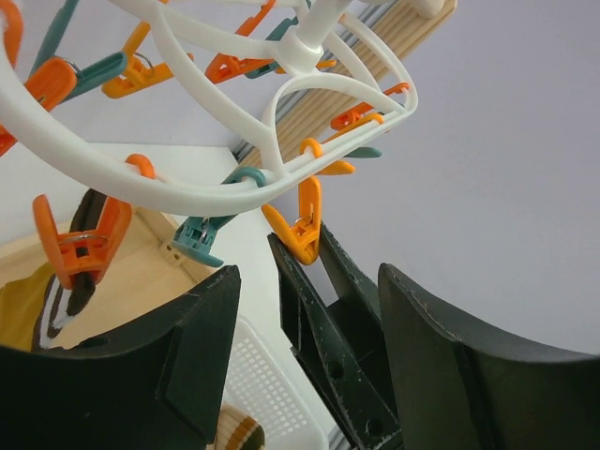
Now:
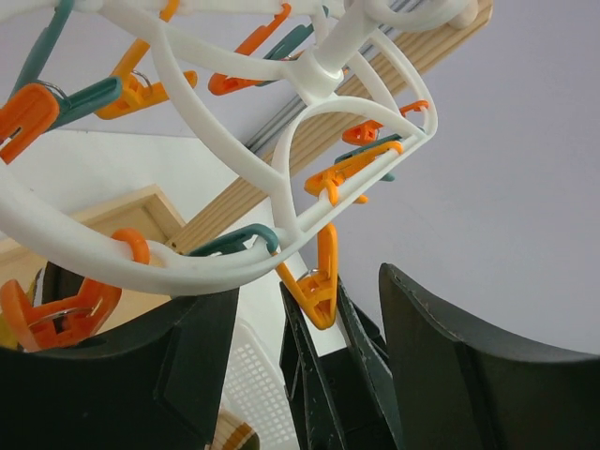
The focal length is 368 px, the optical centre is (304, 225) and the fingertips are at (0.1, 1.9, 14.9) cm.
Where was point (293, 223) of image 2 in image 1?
[279, 166]
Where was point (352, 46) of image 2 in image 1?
[328, 22]
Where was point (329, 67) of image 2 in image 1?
[310, 43]
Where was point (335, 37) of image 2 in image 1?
[312, 14]
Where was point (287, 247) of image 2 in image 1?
[274, 182]
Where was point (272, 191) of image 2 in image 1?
[259, 143]
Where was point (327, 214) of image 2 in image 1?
[311, 162]
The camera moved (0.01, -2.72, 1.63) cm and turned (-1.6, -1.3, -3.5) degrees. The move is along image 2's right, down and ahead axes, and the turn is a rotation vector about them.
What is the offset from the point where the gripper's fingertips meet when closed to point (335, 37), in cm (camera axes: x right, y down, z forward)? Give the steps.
In image 1: (312, 14)
Lens distortion: small
Corrected for the turn = (312, 14) rotated by (1.6, 1.3, 3.5) degrees = (334, 1)
Parallax in y = 1 - 37 = -36 px
Pixels from centre = 1 - 225 = -224 px
Depth = (focal length · move down - pixels from centre · move ahead) / parallax = (368 · (-2.72) - (-224) · 1.63) / (-36) = (-1000.96 - (-365.12)) / (-36) = -635.84 / (-36) = 17.7 cm
Right of the camera = (x - centre x) · depth / focal length = (335 - 304) · 17.7 / 368 = 1.5 cm
Down from the camera = (y - centre y) · depth / focal length = (37 - 225) · 17.7 / 368 = -9.0 cm
Offset = (right, down, depth) - fingertips = (1.5, -9.0, 17.7) - (0.1, 1.9, 14.9) = (1.4, -10.9, 2.8) cm
Between the fingers? no
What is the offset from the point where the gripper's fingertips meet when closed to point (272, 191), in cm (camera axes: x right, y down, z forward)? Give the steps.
In image 1: (259, 143)
Lens distortion: small
Corrected for the turn = (259, 143) rotated by (1.6, 1.3, 3.5) degrees = (273, 130)
Parallax in y = 130 - 191 = -61 px
Pixels from centre = 130 - 225 = -95 px
Depth = (focal length · move down - pixels from centre · move ahead) / parallax = (368 · (-2.72) - (-95) · 1.63) / (-61) = (-1000.96 - (-154.85)) / (-61) = -846.11 / (-61) = 13.9 cm
Right of the camera = (x - centre x) · depth / focal length = (272 - 304) · 13.9 / 368 = -1.2 cm
Down from the camera = (y - centre y) · depth / focal length = (191 - 225) · 13.9 / 368 = -1.3 cm
Offset = (right, down, depth) - fingertips = (-1.2, -1.3, 13.9) - (0.1, 1.9, 14.9) = (-1.3, -3.2, -1.0) cm
Between the fingers? no
